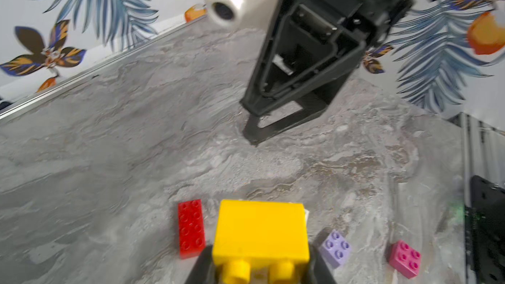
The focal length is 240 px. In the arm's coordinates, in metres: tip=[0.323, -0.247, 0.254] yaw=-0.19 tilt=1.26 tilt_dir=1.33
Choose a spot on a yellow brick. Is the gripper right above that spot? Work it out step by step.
Yellow brick: pixel (260, 236)
Going straight down, the gripper lands at: (262, 260)
Gap right in the image ≈ -0.004 m
Gap up in the image ≈ 0.002 m
Image right, in the arm's axes = (cos(yaw), sin(yaw)) = (cos(-0.19), sin(-0.19)) = (0.982, -0.189)
Image up, in the arm's axes = (-sin(yaw), cos(yaw)) = (0.189, 0.982)
Move = gap right * image right + gap up * image up = -0.004 * (0.982, -0.189) + 0.002 * (0.189, 0.982) = (-0.004, 0.003) m
Target = tip + move = (0.323, -0.247) + (-0.004, 0.003) = (0.319, -0.244) m
Distance to move = sqrt((-0.004)^2 + 0.003^2) = 0.005 m
Lined up (within 0.02 m)? 0.005 < 0.02, so yes
